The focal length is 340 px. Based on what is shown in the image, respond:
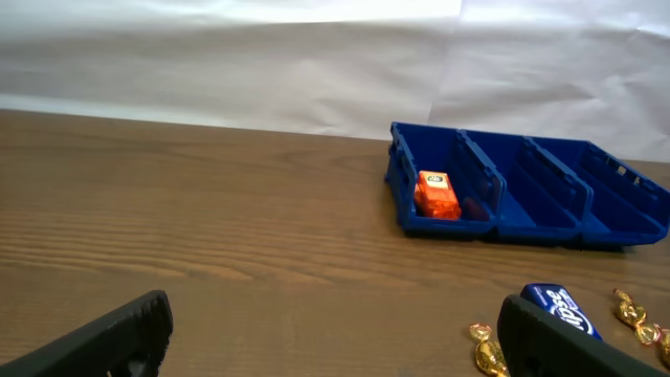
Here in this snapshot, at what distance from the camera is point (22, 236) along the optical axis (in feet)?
1.110

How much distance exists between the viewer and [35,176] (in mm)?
427

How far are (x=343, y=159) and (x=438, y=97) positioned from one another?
19.8 cm

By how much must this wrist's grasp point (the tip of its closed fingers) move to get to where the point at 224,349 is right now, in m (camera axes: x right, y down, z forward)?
(-0.080, 0.087, 0.164)

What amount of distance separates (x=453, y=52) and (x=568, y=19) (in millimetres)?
176

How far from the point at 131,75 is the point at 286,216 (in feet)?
1.284

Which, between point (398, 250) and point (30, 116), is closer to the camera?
point (398, 250)

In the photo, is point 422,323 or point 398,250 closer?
point 422,323

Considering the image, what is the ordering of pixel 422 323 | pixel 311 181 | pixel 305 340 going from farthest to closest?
pixel 311 181 > pixel 422 323 > pixel 305 340

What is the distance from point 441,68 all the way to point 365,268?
376 millimetres

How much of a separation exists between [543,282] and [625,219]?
163 mm

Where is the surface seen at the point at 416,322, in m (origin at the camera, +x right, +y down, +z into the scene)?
(0.078, 0.117, 0.298)

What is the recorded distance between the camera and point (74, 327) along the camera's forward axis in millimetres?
262

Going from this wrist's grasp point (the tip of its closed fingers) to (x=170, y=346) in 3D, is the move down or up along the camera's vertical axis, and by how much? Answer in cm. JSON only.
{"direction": "down", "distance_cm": 8.4}

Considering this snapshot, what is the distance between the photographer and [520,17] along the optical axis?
20.20 inches

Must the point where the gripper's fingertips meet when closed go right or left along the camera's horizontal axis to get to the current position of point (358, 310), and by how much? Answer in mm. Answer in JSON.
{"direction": "right", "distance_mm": 28}

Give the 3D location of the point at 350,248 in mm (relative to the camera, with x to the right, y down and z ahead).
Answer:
(25, 65, 372)

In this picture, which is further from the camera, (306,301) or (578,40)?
(578,40)

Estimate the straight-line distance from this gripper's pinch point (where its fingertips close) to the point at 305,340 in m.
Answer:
0.197

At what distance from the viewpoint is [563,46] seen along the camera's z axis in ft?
1.764

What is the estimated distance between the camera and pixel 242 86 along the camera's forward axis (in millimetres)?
578

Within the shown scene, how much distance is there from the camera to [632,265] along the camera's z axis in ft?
1.283

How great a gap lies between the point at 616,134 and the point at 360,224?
571mm

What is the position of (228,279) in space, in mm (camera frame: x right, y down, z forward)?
(-93, 85, 320)

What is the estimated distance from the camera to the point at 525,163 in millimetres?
472

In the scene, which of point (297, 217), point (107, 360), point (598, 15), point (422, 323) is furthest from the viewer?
point (598, 15)

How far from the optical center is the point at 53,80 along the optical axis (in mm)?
568
